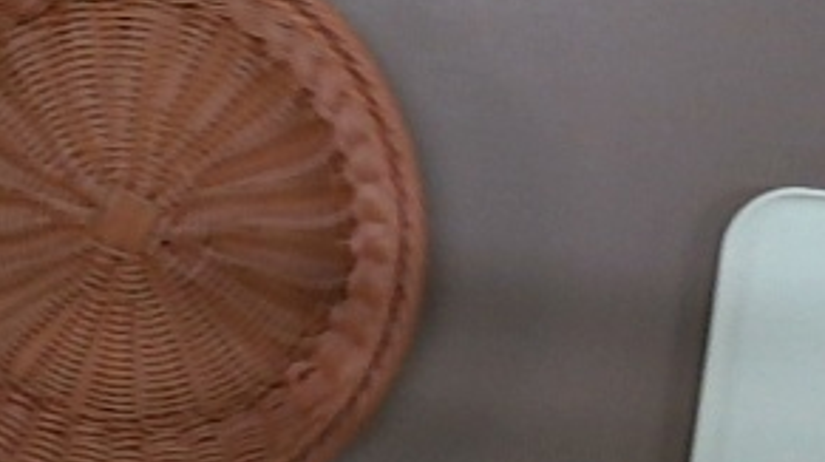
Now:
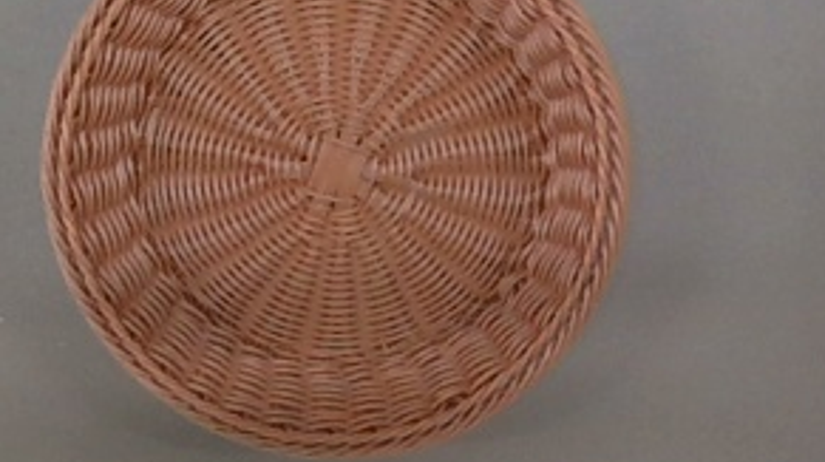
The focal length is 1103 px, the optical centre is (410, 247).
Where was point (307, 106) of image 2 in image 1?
[103, 150]
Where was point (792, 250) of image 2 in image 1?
[616, 382]
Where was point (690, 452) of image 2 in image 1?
out of view
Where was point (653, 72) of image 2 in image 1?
[486, 167]
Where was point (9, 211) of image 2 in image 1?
out of view
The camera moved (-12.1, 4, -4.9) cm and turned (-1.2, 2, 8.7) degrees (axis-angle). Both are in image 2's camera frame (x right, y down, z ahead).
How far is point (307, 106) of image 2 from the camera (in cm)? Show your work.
Same point in image 1: (103, 150)
Lens distortion: small
With the camera's turn undone = (103, 150) rotated by (1.2, -2, -8.7) degrees = (48, 177)
Parallax in x = 48 − 307 = -259 px
Pixels from centre = 48 − 410 = -362 px
Depth = (focal length × move right − pixels from centre × move ahead) ÷ parallax = (1103 × (-12.1) − (-362) × (-4.9)) ÷ (-259) = (-13346.3 − 1773.8) ÷ (-259) = -15120.1 ÷ (-259) = 58.4 cm
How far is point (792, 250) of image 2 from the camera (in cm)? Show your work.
Same point in image 1: (616, 382)
Lens distortion: small
With the camera's turn undone = (616, 382) rotated by (1.2, -2, -8.7) degrees = (592, 328)
Parallax in x = 592 − 792 = -200 px
Pixels from centre = 592 − 410 = 182 px
Depth = (focal length × move right − pixels from centre × move ahead) ÷ parallax = (1103 × (-12.1) − 182 × (-4.9)) ÷ (-200) = (-13346.3 − (-891.8)) ÷ (-200) = -12454.5 ÷ (-200) = 62.3 cm
